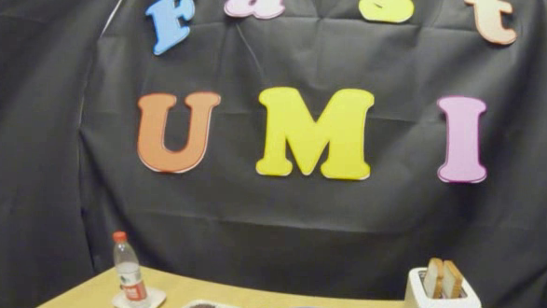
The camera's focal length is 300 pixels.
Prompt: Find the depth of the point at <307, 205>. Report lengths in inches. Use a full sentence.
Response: In this image, the depth of the point at <307, 205> is roughly 33.9 in.

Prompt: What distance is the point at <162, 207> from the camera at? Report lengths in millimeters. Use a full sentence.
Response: The point at <162, 207> is at a depth of 951 mm.

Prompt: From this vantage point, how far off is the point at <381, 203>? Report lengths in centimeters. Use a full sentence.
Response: Along the camera's viewing axis, the point at <381, 203> is 81.1 cm out.

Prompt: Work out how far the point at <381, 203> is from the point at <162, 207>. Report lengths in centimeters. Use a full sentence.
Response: The real-world distance between the point at <381, 203> and the point at <162, 207> is approximately 70.5 cm.

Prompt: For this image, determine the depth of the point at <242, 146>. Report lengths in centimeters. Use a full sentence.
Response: The depth of the point at <242, 146> is 91.0 cm.

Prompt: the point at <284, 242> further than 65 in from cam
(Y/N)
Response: N

